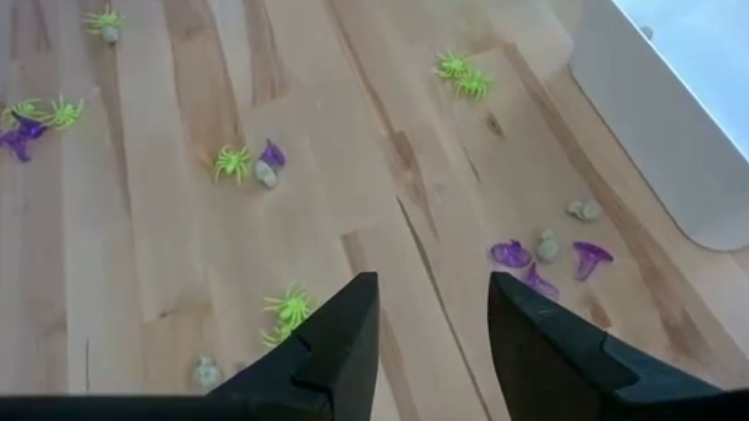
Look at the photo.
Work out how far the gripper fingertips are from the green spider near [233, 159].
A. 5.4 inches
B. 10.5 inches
B
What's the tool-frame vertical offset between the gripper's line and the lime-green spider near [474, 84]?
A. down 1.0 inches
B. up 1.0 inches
B
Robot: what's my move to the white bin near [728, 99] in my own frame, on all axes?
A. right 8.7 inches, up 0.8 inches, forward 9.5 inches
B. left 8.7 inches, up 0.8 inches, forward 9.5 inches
A
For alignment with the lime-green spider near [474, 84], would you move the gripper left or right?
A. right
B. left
A
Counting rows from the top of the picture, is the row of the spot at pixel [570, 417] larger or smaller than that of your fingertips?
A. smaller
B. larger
B
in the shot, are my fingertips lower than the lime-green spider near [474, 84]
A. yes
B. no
A
